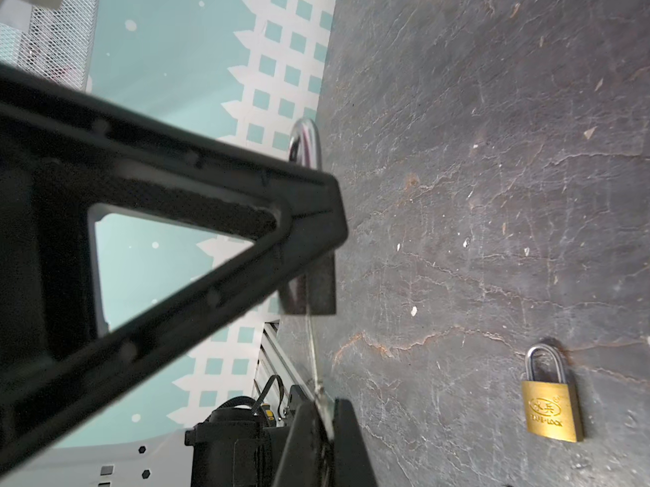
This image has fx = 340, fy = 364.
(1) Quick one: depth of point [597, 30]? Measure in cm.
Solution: 18.1 centimeters.
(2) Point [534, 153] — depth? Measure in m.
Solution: 0.206 meters.
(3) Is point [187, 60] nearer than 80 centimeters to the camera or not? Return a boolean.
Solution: True
